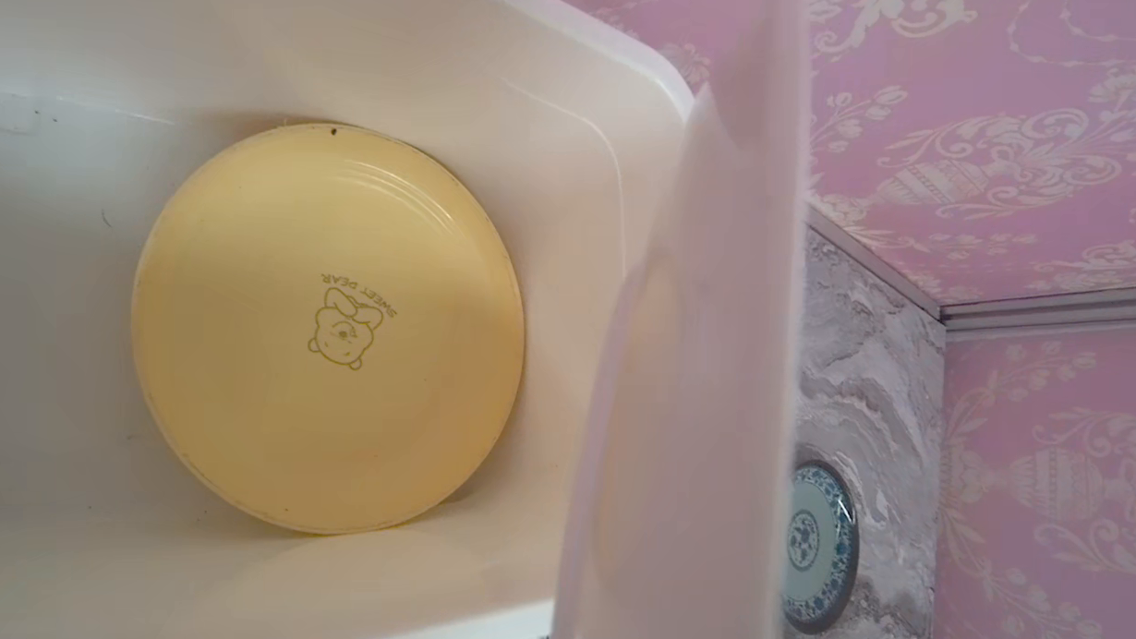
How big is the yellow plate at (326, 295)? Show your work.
Physical span ≈ 19.0 cm
Opposite edges: (264, 518), (390, 139)
Span in the image = sqrt((390 - 264)^2 + (518 - 139)^2) = 399 px
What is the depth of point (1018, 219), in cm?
64.9
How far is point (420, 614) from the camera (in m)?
0.210
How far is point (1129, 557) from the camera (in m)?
0.687
